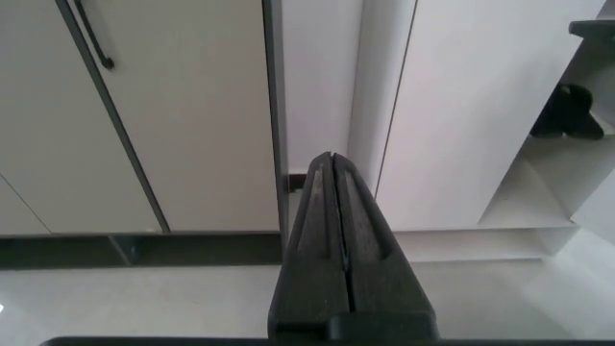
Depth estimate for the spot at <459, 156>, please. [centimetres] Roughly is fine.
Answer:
Around 41 centimetres.
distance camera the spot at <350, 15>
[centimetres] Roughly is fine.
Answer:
Around 48 centimetres.
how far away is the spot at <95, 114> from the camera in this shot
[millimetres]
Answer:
Around 355 millimetres.
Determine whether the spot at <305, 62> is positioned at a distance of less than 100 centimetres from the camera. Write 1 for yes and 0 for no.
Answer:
1
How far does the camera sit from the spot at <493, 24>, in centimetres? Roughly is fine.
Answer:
Around 30 centimetres.
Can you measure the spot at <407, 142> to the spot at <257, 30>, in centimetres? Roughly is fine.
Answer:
Around 22 centimetres.
